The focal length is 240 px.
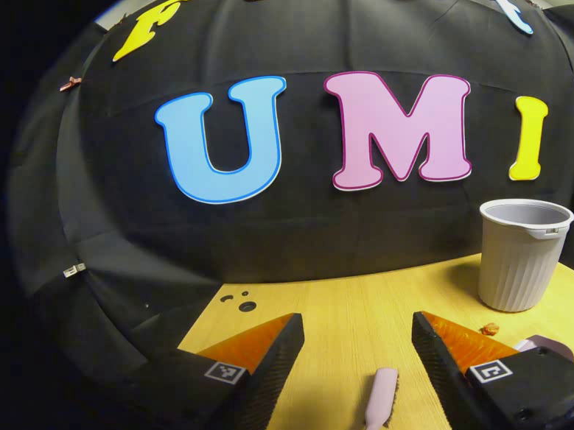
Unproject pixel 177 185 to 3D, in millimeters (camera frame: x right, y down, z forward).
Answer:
(-295, -82, 577)

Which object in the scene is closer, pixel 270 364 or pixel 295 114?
pixel 270 364

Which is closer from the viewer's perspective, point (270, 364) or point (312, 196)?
point (270, 364)

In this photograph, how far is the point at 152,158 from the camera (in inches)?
21.94

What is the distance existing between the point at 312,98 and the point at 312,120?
5.9 cm

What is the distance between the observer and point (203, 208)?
0.601m

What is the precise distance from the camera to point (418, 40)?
1.165 feet

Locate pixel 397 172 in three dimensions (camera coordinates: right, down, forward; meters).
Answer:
(0.256, -0.115, 0.501)

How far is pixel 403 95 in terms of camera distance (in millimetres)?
426

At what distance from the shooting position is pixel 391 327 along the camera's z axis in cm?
42.4

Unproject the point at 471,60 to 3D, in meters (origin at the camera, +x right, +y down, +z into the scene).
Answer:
(0.430, -0.469, 0.336)

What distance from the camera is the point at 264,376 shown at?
0.085 metres

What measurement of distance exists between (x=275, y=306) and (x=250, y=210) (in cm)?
29.8

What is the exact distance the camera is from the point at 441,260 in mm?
585

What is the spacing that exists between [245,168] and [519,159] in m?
0.775

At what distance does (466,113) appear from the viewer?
40.5 cm

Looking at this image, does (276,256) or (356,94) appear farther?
(276,256)

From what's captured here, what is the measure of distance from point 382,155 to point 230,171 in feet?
1.186

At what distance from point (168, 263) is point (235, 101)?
559 mm

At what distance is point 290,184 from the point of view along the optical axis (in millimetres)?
553

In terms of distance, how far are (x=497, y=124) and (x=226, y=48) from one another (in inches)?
29.29
